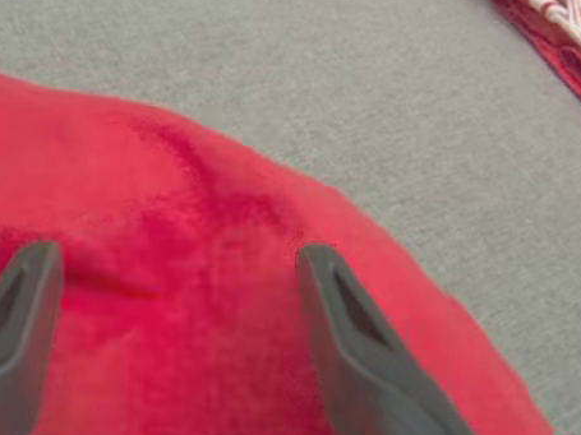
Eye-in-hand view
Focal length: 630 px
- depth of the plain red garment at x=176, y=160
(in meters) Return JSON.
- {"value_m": 0.129}
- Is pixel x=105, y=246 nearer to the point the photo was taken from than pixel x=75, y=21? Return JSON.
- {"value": true}
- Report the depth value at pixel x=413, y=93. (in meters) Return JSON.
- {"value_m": 0.301}
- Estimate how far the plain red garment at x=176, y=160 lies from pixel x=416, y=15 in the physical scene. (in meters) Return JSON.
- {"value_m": 0.259}
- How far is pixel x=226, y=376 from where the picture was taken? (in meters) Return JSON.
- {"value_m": 0.112}
